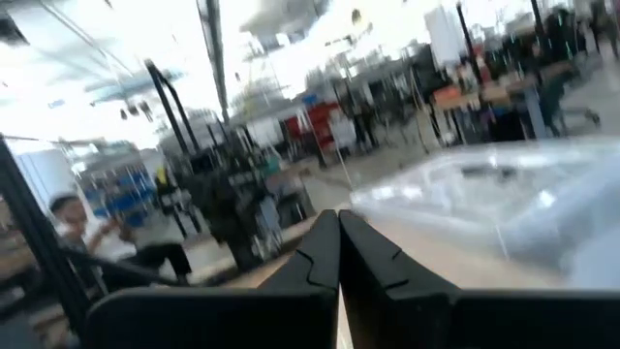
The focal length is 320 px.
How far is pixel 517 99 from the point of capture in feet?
9.879

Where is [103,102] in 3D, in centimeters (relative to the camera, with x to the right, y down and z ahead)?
(-263.0, -89.5, 398.1)

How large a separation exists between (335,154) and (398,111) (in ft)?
3.806

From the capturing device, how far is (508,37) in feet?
10.491

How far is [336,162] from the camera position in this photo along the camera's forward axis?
500.1 cm

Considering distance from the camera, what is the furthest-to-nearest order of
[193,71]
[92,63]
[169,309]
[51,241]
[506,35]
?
1. [193,71]
2. [92,63]
3. [506,35]
4. [51,241]
5. [169,309]

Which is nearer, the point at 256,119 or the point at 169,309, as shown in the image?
the point at 169,309

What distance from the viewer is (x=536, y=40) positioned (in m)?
3.002

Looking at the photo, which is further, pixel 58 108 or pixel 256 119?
pixel 256 119

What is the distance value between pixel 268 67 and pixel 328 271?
5.003 metres

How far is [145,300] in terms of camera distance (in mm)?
34

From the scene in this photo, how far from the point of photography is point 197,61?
4.312 metres

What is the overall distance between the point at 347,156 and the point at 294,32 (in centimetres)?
208.4

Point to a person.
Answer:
(82,228)

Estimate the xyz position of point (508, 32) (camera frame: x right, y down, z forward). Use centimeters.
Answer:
(207.0, -145.8, 324.9)

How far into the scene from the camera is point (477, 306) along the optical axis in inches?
1.36

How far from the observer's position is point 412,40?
14.800ft

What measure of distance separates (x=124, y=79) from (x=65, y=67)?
602mm
